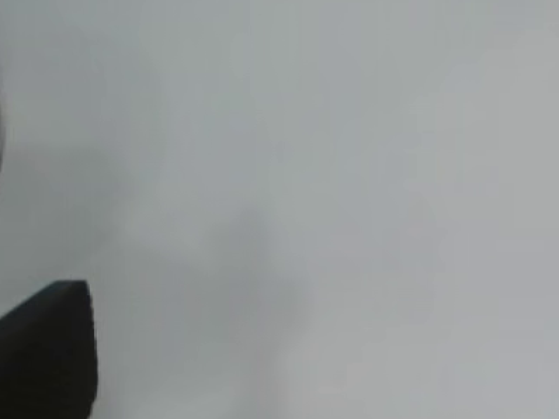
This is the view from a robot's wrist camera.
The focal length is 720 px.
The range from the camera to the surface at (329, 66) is 46.3 centimeters.
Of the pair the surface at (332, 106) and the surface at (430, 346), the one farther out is the surface at (332, 106).
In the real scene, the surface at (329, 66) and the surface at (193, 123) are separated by 9.6 centimeters, point to point.
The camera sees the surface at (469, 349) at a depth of 35.1 centimeters.
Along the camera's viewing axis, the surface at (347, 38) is 47.6 centimeters out.
